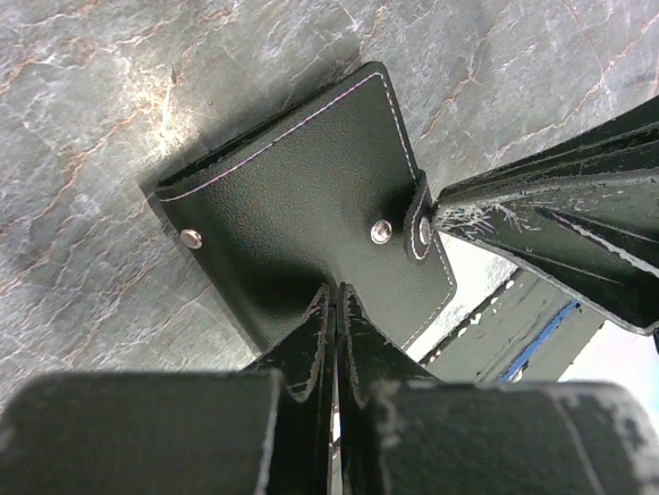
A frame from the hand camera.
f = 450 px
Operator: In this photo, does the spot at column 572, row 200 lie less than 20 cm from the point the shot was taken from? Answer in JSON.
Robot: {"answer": true}
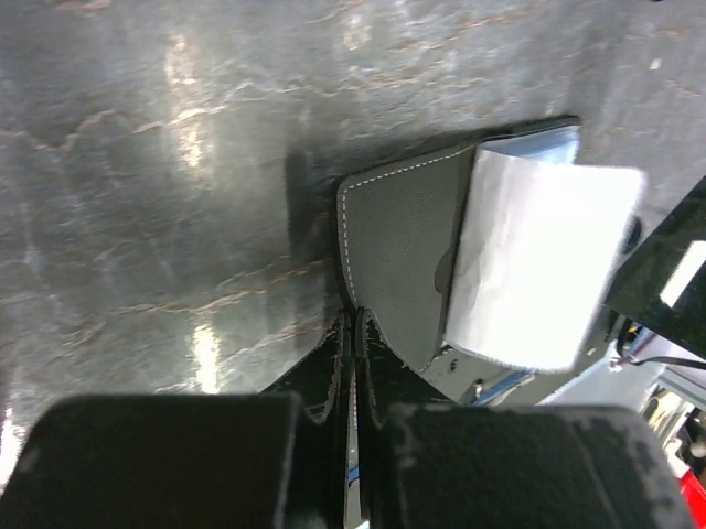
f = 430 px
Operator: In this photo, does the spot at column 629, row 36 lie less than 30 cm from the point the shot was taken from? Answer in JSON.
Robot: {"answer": true}
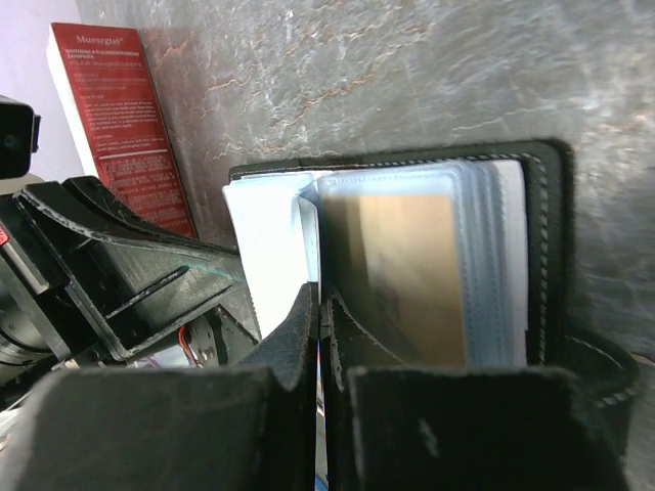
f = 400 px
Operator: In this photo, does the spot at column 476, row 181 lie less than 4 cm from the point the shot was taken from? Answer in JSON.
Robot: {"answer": false}
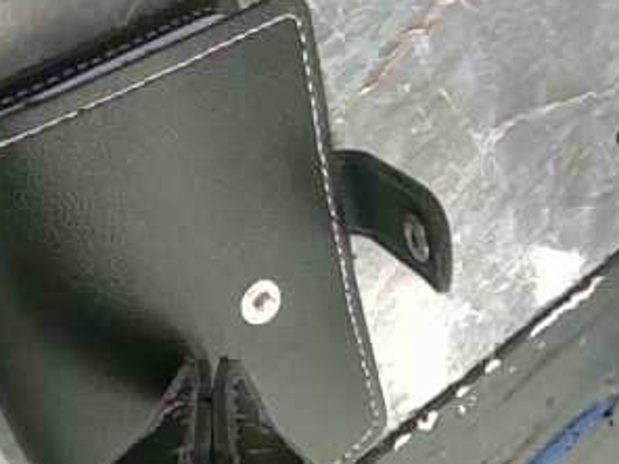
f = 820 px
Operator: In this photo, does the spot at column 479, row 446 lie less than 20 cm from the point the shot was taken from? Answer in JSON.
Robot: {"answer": false}
